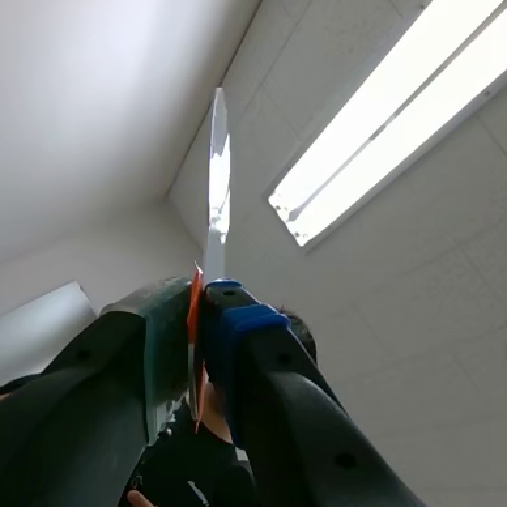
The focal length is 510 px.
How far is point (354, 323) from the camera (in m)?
1.984
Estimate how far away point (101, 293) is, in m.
2.401
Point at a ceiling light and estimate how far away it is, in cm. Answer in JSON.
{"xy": [484, 22], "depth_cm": 112.0}
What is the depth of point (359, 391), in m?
2.177
